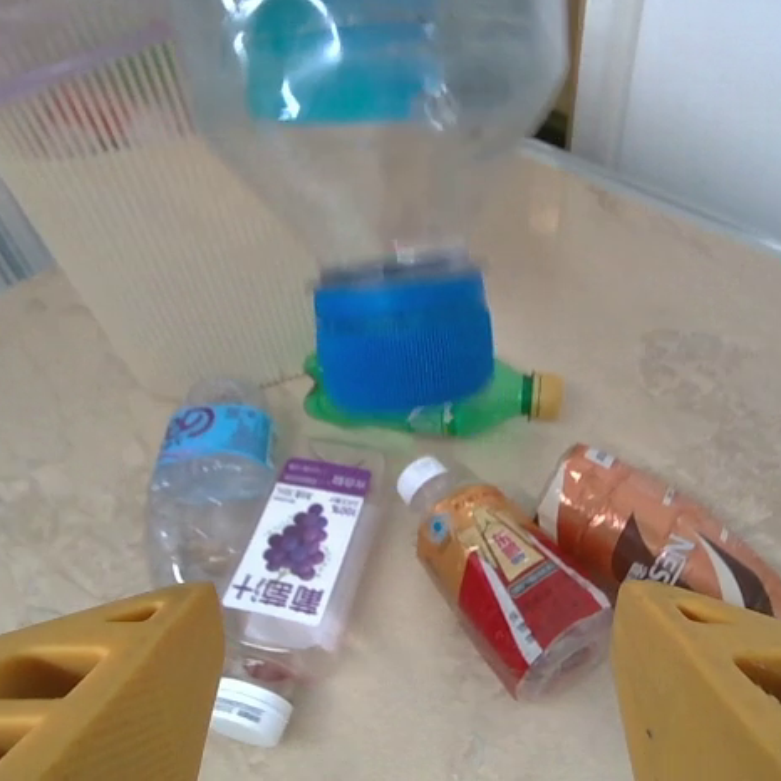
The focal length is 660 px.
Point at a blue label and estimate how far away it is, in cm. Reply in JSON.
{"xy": [210, 429], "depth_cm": 39.0}
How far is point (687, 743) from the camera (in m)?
0.070
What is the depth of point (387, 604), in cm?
36.2
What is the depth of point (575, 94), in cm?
72.6
